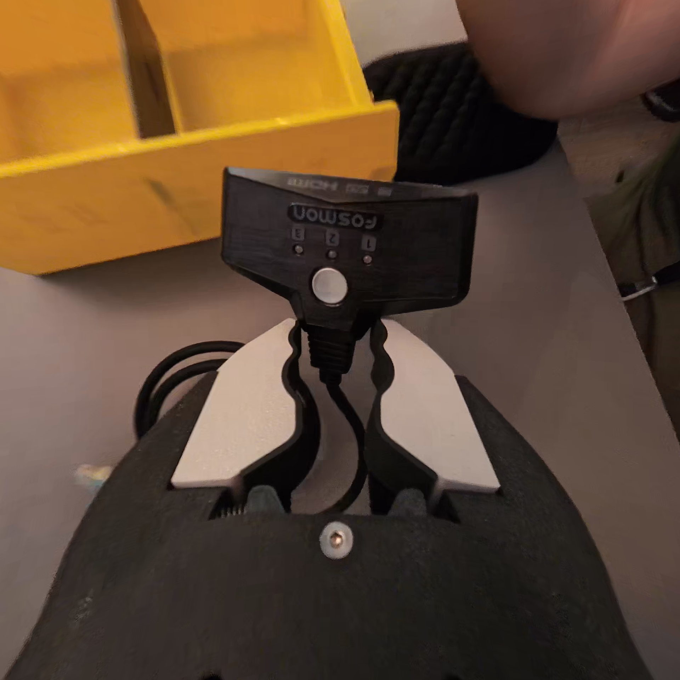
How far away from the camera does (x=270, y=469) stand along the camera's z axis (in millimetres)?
67

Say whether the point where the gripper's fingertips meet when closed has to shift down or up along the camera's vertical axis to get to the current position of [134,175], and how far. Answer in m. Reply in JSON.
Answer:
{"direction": "up", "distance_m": 0.080}

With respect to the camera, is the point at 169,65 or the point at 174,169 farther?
the point at 169,65

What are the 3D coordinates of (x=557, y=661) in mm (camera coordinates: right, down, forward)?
(29, 43, 38)

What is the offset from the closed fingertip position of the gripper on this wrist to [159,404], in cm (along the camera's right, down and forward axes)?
(-13.4, 5.7, 6.9)

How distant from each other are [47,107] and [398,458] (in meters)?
0.383

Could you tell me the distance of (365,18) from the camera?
27.9cm

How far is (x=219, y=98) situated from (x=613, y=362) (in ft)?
1.345

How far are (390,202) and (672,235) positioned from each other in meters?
0.334

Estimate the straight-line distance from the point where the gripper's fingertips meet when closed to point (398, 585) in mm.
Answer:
111

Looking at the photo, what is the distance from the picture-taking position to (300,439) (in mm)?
73

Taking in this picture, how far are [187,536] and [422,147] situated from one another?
28.9 centimetres

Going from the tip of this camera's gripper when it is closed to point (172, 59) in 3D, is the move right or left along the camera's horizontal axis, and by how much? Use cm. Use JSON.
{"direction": "left", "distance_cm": 14.8}

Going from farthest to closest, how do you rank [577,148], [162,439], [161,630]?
[577,148]
[162,439]
[161,630]

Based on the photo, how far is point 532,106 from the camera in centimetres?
23.4

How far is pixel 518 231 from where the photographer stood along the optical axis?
0.838 ft

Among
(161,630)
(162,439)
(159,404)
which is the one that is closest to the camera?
(161,630)

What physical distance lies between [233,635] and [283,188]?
0.377 ft

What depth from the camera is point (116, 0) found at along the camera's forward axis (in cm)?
17.1

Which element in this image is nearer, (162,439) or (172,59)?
(162,439)

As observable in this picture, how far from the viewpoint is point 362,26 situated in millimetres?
277

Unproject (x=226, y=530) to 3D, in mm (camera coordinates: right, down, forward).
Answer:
(-20, 34, 50)

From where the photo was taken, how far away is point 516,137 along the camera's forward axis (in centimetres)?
24.8

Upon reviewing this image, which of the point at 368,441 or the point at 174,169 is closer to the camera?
the point at 368,441

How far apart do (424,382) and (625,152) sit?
1.715 m

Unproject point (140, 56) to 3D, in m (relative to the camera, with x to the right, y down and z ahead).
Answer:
(-0.133, -0.189, 0.190)

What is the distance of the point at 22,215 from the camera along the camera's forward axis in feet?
0.520
